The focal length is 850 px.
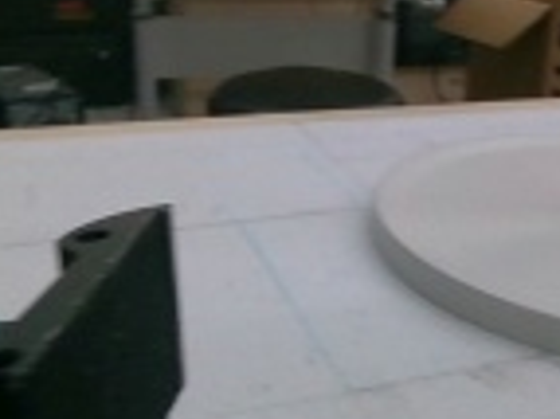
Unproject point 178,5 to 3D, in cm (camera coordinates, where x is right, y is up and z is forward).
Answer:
(-24.0, 49.8, 212.2)

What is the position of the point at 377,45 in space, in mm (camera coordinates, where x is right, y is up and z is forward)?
(246, 405, 2080)

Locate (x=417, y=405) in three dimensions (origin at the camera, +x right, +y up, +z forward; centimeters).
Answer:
(3.7, -5.3, 22.6)

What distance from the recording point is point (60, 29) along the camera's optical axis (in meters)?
2.765

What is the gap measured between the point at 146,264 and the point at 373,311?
0.189 m

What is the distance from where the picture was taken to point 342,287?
0.290m

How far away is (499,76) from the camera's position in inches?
74.27

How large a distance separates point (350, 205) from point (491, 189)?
60mm

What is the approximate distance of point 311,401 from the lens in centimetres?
22.8

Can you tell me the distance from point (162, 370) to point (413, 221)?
23.0 cm

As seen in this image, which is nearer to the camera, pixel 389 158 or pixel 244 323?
pixel 244 323

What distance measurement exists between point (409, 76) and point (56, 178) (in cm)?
245.5

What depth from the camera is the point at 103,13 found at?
2.718 meters

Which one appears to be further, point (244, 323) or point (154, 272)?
point (244, 323)

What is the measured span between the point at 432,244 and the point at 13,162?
0.688 ft

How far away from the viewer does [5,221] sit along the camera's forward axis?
0.347m

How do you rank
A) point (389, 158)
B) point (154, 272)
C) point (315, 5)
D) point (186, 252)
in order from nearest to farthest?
point (154, 272) < point (186, 252) < point (389, 158) < point (315, 5)

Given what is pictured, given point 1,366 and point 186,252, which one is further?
point 186,252

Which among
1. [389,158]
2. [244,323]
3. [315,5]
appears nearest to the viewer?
[244,323]

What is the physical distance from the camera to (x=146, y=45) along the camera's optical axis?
6.586 feet

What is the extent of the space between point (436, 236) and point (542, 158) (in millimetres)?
108

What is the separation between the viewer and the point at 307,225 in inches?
13.43

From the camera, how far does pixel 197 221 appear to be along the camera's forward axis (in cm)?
34.7
